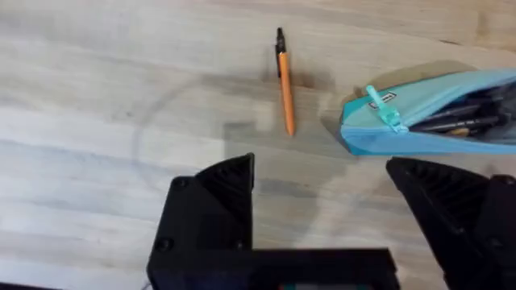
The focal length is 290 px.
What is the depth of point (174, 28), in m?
0.403
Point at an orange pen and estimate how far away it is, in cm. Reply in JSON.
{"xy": [284, 76], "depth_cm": 39.9}
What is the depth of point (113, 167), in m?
0.419
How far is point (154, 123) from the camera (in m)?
0.413
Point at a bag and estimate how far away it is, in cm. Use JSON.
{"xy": [389, 120], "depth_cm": 33.4}
